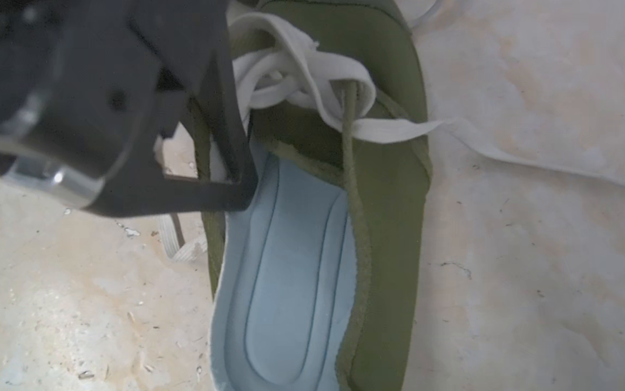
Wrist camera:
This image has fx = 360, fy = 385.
the surface at (523,388) or the surface at (587,175) in front - The surface at (523,388).
the surface at (615,297) observed depth - 21.7 centimeters.
camera range to the surface at (572,337) - 20.7 centimeters.
viewer distance to the surface at (44,219) - 19.5 centimeters.
the surface at (101,243) depth - 19.4 centimeters.
